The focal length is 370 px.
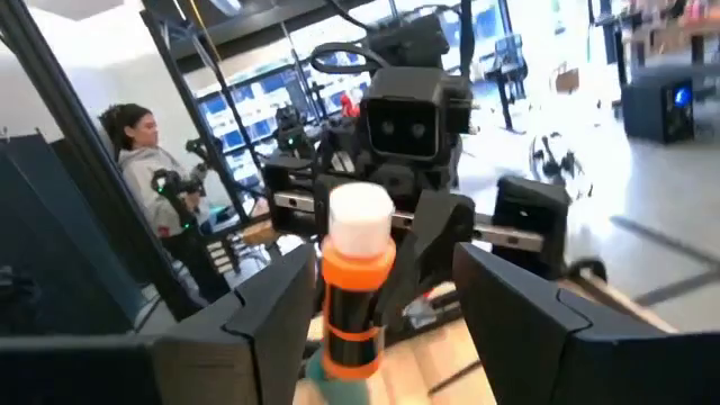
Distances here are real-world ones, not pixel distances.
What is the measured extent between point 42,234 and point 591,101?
5630 mm

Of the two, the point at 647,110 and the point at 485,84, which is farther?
the point at 485,84

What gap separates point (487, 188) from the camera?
3.310m

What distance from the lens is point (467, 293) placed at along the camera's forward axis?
0.321 feet

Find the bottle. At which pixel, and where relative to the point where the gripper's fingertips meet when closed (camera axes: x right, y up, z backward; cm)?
(354, 282), offset (-1.2, -1.6, -4.2)

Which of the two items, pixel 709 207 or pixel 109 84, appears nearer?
pixel 709 207

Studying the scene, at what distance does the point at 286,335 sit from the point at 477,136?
522.3 cm

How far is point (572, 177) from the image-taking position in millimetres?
2580

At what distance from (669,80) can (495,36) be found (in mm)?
2252

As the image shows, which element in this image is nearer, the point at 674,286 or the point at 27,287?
the point at 674,286

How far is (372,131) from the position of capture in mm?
222

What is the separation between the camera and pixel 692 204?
2.185m

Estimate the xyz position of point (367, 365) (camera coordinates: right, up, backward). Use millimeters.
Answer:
(4, -79, -174)

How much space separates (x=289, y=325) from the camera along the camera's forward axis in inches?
3.05

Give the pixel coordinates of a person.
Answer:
(147, 169)

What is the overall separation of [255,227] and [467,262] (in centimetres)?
177.2

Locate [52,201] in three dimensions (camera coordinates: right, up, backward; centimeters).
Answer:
(-229.1, -2.2, -271.4)

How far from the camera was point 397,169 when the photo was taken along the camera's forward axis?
227 millimetres

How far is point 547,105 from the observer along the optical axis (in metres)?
4.897
